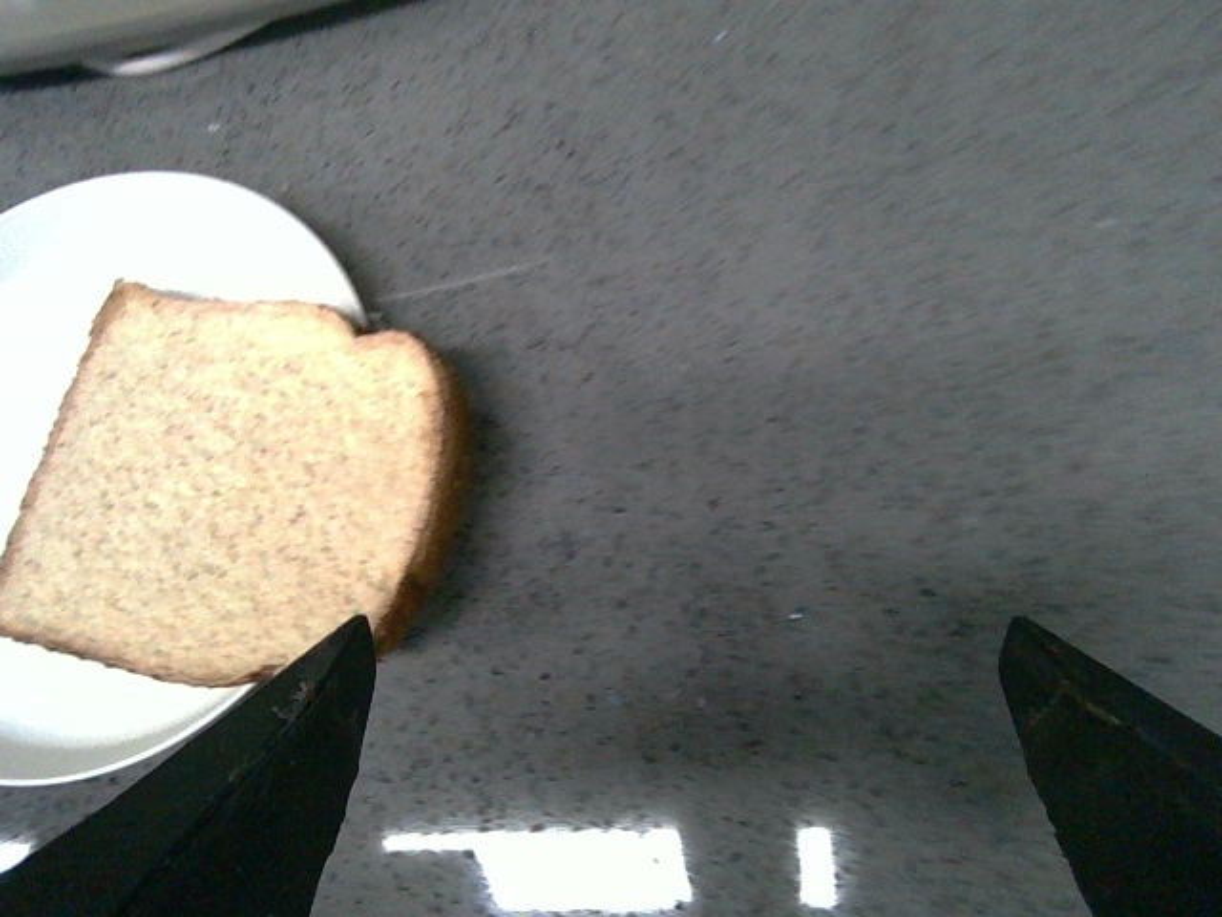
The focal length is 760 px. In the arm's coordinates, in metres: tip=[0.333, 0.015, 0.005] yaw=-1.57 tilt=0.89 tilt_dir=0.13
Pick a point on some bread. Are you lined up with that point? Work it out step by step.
Bread: at (231, 488)
Where the gripper would land if it went straight down: (699, 692)
Gap right in the image ≈ -0.122 m
Gap up in the image ≈ 0.049 m
Image right, in the arm's axes = (cos(yaw), sin(yaw)) = (cos(-1.57), sin(-1.57)) = (0.001, -1.000)
Image up, in the arm's axes = (-sin(yaw), cos(yaw)) = (1.000, 0.001)
Move = gap right × image right + gap up × image up = -0.122 × (0.001, -1.000) + 0.049 × (1.000, 0.001) = (0.049, 0.122) m
Target = tip + move = (0.333, 0.015) + (0.049, 0.122) = (0.382, 0.137) m
Length of the move = √(0.049² + 0.122²) = 0.131 m
Lined up (within 0.02 m)? 0.131 ≥ 0.02, so no
